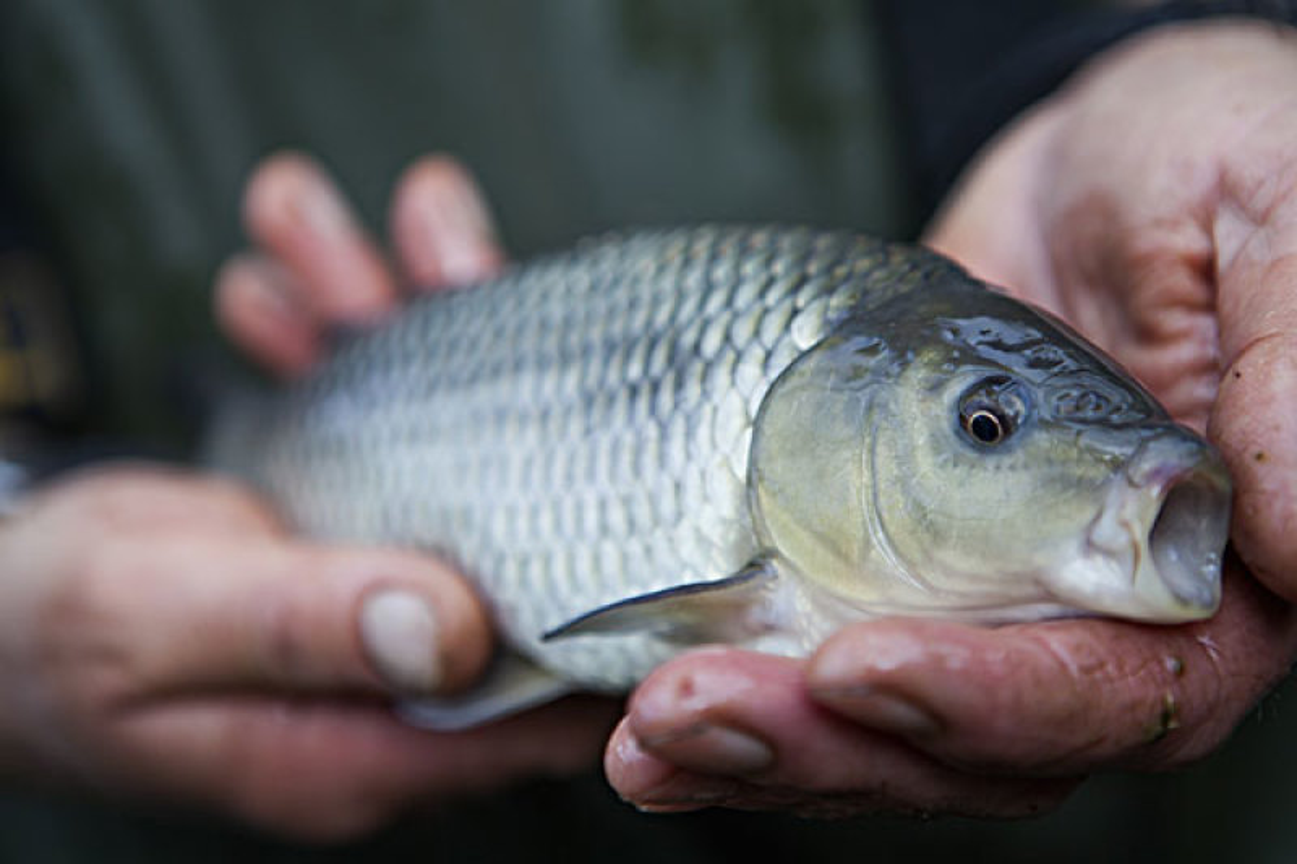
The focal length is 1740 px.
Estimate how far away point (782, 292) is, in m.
0.316
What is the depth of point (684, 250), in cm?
34.0
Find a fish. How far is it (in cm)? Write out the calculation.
Location: (738, 453)
Endpoints: (219, 436), (1224, 469)
Size in pixels = sqrt((1224 - 219)^2 + (469 - 436)^2) = 1006 px
Actual size ≈ 18.0 cm
Depth = focal length * actual size / size in pixels = 1740 * 18.0 / 1006 = 31.1 cm
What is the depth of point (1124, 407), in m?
0.271
